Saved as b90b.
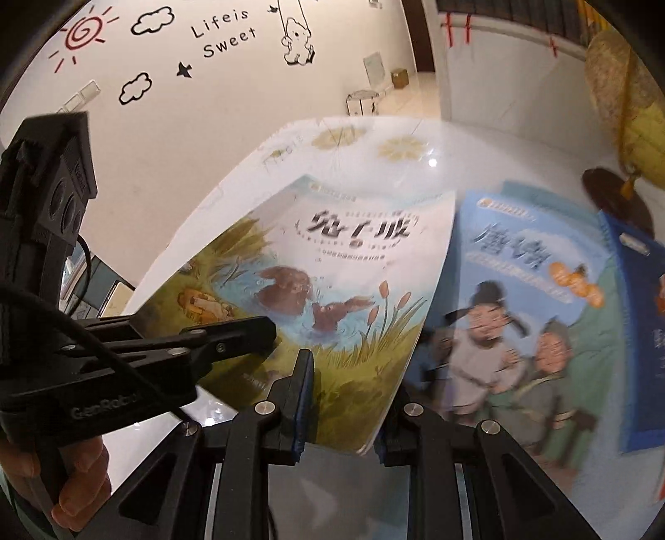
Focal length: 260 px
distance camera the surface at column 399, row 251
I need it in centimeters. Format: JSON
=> {"value_cm": 18.0}
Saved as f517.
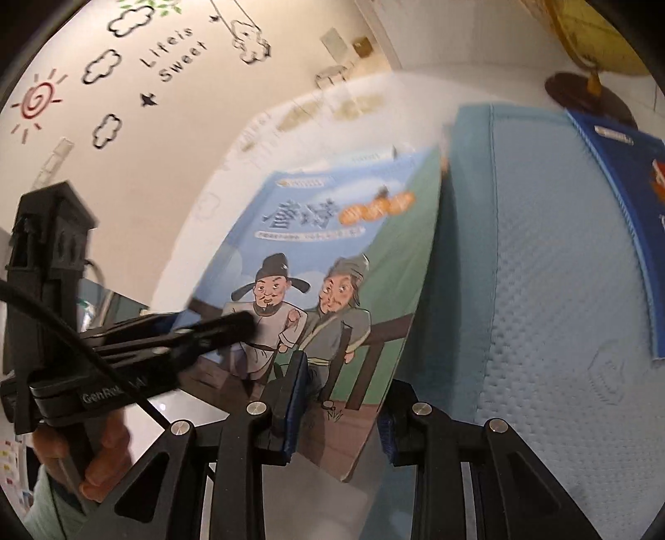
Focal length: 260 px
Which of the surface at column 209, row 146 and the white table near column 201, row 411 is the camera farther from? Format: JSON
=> {"value": "surface at column 209, row 146"}
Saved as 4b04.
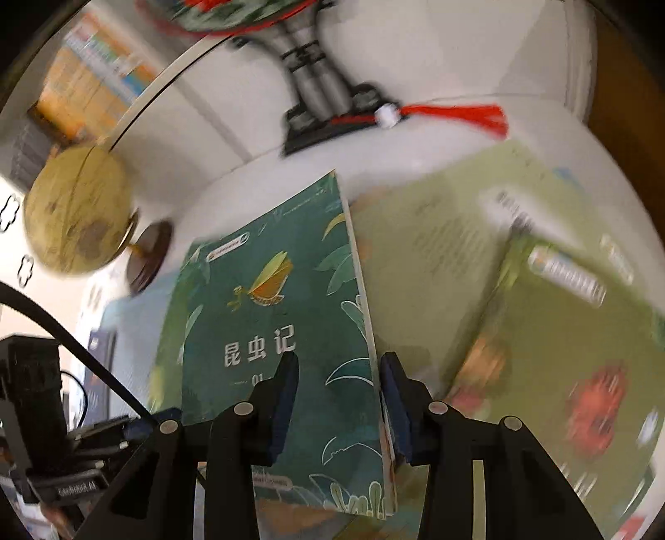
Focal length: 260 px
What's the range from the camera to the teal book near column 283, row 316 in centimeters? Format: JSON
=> {"value_cm": 15.9}
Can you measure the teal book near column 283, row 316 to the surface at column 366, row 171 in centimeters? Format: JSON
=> {"value_cm": 15.2}
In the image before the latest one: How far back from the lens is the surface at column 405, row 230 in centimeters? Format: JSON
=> {"value_cm": 15.0}
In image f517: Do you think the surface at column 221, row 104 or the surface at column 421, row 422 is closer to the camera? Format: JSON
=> {"value": "surface at column 421, row 422"}
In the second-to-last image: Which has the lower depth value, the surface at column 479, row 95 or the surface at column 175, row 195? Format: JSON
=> {"value": "surface at column 479, row 95"}
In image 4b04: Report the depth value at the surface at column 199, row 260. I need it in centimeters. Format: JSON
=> {"value_cm": 23.9}
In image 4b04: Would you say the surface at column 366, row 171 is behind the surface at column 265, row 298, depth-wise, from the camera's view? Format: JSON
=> {"value": true}
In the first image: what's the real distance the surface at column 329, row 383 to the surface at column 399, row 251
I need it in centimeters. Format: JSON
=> {"value_cm": 10.6}
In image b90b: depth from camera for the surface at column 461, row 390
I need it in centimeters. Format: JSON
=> {"value_cm": 13.2}
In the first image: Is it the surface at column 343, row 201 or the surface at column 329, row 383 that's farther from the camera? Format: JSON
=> {"value": "surface at column 343, row 201"}
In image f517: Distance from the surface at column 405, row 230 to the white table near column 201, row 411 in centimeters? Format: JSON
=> {"value_cm": 23.2}
